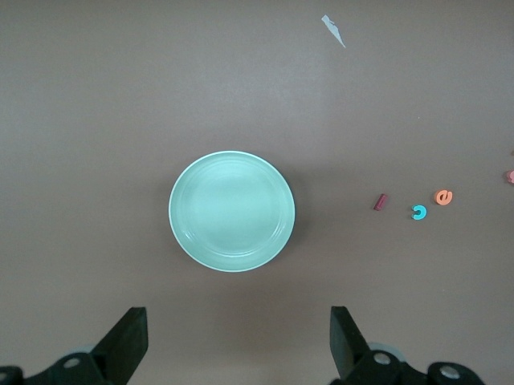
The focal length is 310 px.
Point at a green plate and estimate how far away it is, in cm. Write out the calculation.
Location: (233, 204)
Opposite edges: (169, 211), (294, 211)
Span in pixels = 294 - 169 = 125 px
True span ≈ 19.7 cm
Depth = focal length * true span / span in pixels = 310 * 19.7 / 125 = 48.9 cm
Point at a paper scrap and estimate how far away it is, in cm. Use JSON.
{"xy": [329, 23], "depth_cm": 45.3}
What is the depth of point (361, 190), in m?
0.506
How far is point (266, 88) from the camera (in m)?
0.472
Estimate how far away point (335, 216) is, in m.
0.515
